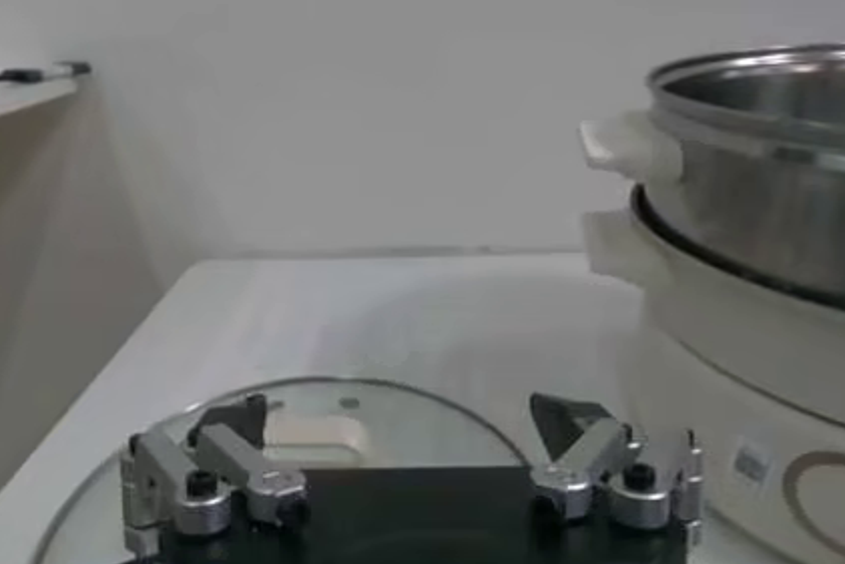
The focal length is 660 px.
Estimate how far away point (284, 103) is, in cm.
67.2
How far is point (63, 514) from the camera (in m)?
0.394
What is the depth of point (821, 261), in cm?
26.1
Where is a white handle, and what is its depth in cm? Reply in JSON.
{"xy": [629, 149], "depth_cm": 33.3}
